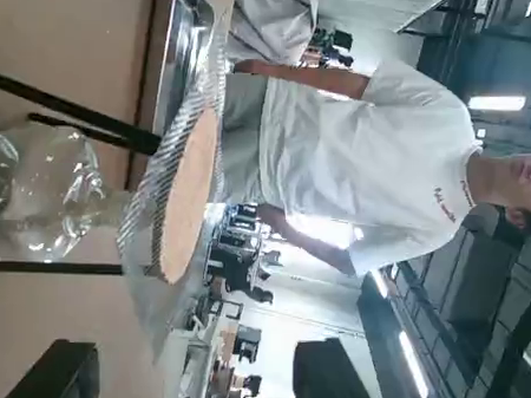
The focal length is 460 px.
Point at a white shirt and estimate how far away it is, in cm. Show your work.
Position in the image: (375, 162)
Edges: (262, 184), (472, 154)
Size in pixels = √((472 − 262)² + (184 − 154)²) = 212 px
Physical size ≈ 54.1 cm
Depth = focal length × physical size / size in pixels = 460 × 54.1 / 212 = 117.4 cm
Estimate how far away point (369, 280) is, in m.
6.821
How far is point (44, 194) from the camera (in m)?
0.242
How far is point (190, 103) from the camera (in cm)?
17.3
